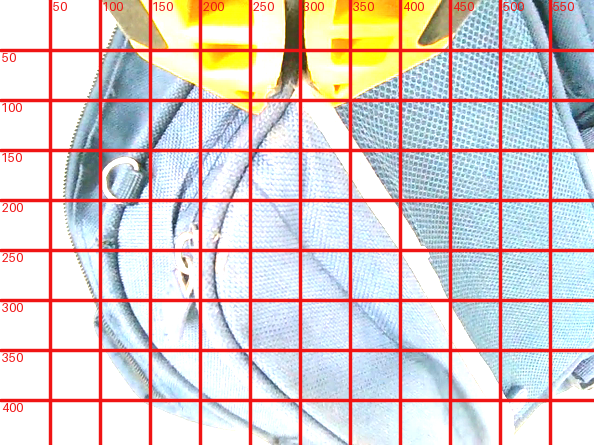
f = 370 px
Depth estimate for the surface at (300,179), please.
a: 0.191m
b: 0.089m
b
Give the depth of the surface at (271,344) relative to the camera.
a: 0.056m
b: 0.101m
b
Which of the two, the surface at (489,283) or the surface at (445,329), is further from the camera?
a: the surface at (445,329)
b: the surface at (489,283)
b
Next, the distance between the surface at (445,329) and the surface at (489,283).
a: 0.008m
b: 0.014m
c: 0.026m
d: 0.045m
d
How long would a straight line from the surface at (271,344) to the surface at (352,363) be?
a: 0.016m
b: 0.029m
b
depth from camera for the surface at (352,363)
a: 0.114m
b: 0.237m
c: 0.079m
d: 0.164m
a
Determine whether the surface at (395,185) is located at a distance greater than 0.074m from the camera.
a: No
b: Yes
b
